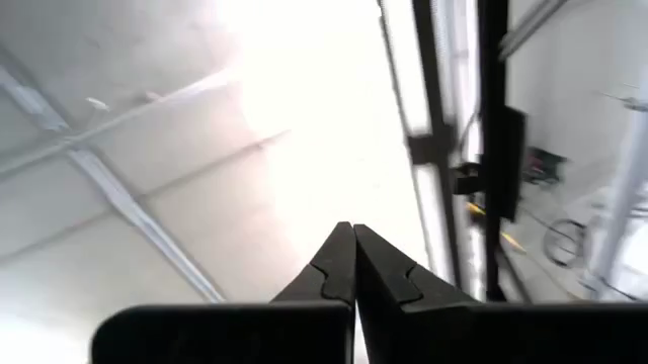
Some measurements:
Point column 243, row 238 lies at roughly 218.8 centimeters from the camera.
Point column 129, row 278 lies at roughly 208.8 centimeters from the camera.
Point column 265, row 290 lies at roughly 242.2 centimeters from the camera.
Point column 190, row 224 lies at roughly 205.8 centimeters from the camera.
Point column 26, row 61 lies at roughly 149.7 centimeters from the camera.
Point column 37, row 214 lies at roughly 178.2 centimeters from the camera.
